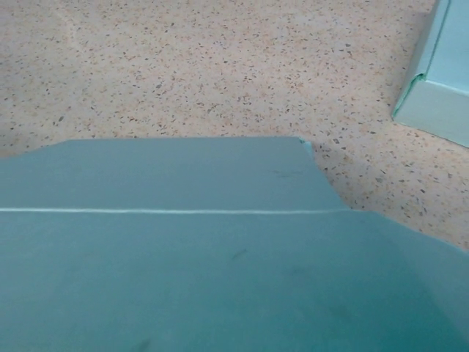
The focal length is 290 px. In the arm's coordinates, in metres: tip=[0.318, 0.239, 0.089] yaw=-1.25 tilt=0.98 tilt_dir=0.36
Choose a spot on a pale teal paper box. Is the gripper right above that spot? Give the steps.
Pale teal paper box: at (432, 105)
Spot straight below the gripper: (248, 309)
Error right in the picture ≈ 0.126 m
Error up in the picture ≈ 0.118 m
Picture right, in the arm's axes = (cos(yaw), sin(yaw)) = (cos(-1.25), sin(-1.25)) = (0.315, -0.949)
Picture up, in the arm's axes = (-sin(yaw), cos(yaw)) = (0.949, 0.315)
Move = error right × picture right + error up × picture up = 0.126 × (0.315, -0.949) + 0.118 × (0.949, 0.315) = (0.152, -0.082) m
Target = tip + move = (0.318, 0.239) + (0.152, -0.082) = (0.470, 0.157) m
Distance to move = √(0.152² + (-0.082)²) = 0.173 m
Lined up (within 0.02 m)? 0.173 ≥ 0.02, so no
